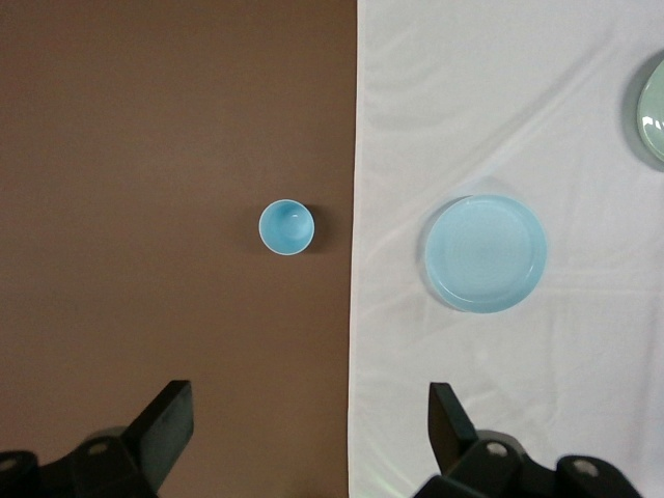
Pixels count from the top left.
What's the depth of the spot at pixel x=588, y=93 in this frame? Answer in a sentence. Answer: The distance from the camera to the spot at pixel x=588, y=93 comes out to 59.1 centimeters.
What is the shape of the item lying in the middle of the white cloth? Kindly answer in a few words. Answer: Round, like a disc
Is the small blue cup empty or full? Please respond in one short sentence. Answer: The small blue cup is empty.
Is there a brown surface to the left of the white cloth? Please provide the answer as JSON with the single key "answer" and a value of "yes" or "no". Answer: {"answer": "yes"}
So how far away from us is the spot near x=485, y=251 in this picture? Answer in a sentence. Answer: The camera depth at the spot near x=485, y=251 is 62.4 centimeters.
